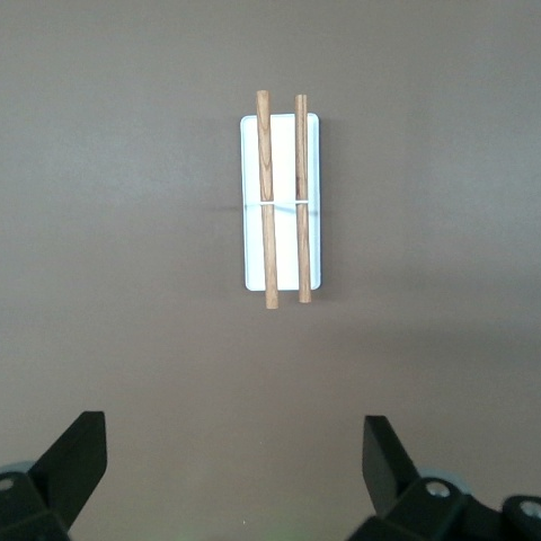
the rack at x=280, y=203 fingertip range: 41 centimeters
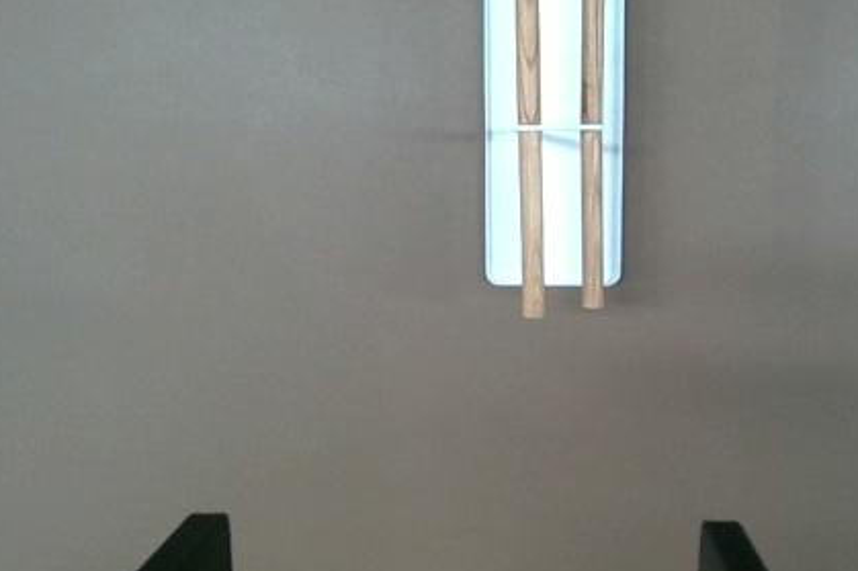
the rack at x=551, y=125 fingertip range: 42 centimeters
